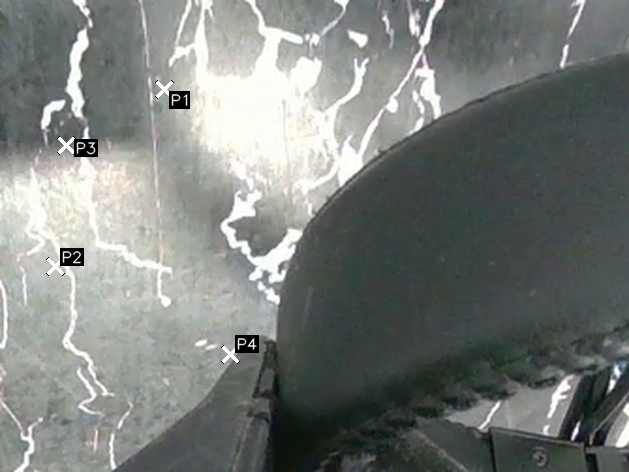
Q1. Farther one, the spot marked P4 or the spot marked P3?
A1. The spot marked P4.

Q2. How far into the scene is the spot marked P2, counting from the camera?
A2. 0.202 m.

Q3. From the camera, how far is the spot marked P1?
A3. 0.191 m.

